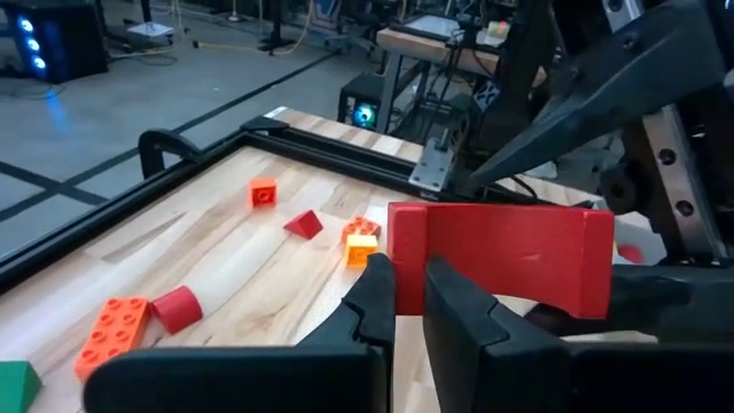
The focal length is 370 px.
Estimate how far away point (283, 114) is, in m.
0.736
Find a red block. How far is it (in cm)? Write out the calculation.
Location: (531, 251)
Edges: (391, 258), (610, 261)
Span in pixels = √((610 - 391)² + (261 - 258)²) = 219 px
True span ≈ 6.0 cm
Distance from the camera = focal length · true span / span in pixels = 370 · 6.0 / 219 = 10.1 cm
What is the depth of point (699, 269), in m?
0.127
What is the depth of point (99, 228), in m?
0.400
